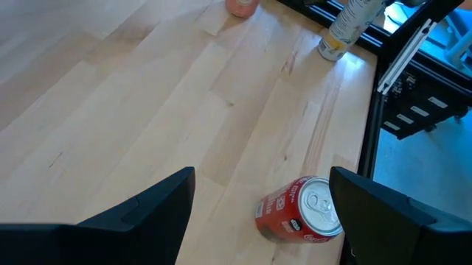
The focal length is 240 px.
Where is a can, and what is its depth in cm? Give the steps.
Location: (297, 219)
Opposite edges: (287, 185), (303, 242)
Apparent size = √((303 − 287)² + (242 − 185)²) = 59 px
Actual size ≈ 5.6 cm
Distance = focal length × actual size ÷ apparent size = 240 × 5.6 ÷ 59 = 22.8 cm
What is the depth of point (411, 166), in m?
1.49
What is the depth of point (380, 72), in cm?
51.7
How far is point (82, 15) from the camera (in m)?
0.39
